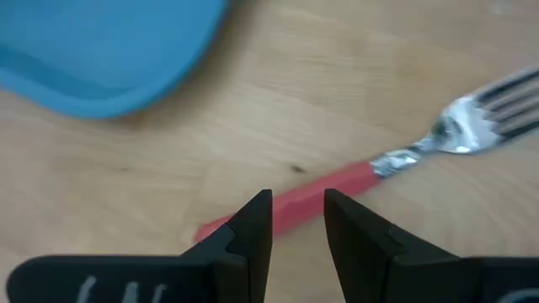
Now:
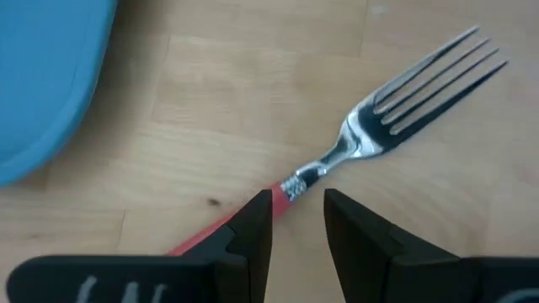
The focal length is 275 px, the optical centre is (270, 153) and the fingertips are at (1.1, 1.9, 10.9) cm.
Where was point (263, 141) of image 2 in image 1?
[355, 120]
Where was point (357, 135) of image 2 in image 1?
[453, 129]
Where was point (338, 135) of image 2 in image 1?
[432, 126]
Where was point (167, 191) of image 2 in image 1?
[252, 151]
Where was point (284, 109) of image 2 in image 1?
[380, 93]
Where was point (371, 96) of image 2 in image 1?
[475, 93]
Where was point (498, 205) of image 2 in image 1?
out of view
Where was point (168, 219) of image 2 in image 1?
[249, 177]
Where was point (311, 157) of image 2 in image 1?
[401, 143]
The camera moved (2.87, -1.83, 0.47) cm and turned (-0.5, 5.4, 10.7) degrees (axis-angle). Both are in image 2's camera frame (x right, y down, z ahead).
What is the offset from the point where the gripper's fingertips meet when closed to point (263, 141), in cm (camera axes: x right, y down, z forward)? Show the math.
Same point in image 1: (355, 120)
Lens distortion: small
With the camera's turn undone = (355, 120) rotated by (0.5, -5.4, -10.7) degrees = (320, 106)
Parallax in x = 320 - 263 = 57 px
Pixels from centre = 320 - 270 = 50 px
Depth = (focal length · move right - pixels from centre · move ahead) / parallax = (275 · 2.87 - 50 · 0.47) / 57 = (789.25 - 23.5) / 57 = 765.75 / 57 = 13.4 cm
Right of the camera = (x - centre x) · depth / focal length = (263 - 270) · 13.4 / 275 = -0.3 cm
Down from the camera = (y - centre y) · depth / focal length = (141 - 153) · 13.4 / 275 = -0.6 cm
From the fingertips = (right, down, depth) - fingertips = (-0.3, -0.6, 13.4) - (1.1, 1.9, 10.9) = (-1.4, -2.5, 2.5) cm
Between the fingers? no
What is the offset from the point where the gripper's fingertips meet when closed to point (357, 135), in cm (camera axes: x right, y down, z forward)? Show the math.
Same point in image 1: (453, 129)
Lens distortion: small
With the camera's turn undone = (453, 129) rotated by (0.5, -5.4, -10.7) degrees = (411, 98)
Parallax in x = 411 - 357 = 54 px
Pixels from centre = 411 - 270 = 141 px
Depth = (focal length · move right - pixels from centre · move ahead) / parallax = (275 · 2.87 - 141 · 0.47) / 54 = (789.25 - 66.27) / 54 = 722.98 / 54 = 13.4 cm
Right of the camera = (x - centre x) · depth / focal length = (357 - 270) · 13.4 / 275 = 4.2 cm
Down from the camera = (y - centre y) · depth / focal length = (135 - 153) · 13.4 / 275 = -0.9 cm
From the fingertips = (right, down, depth) - fingertips = (4.2, -0.9, 13.4) - (1.1, 1.9, 10.9) = (3.1, -2.8, 2.5) cm
Between the fingers? no
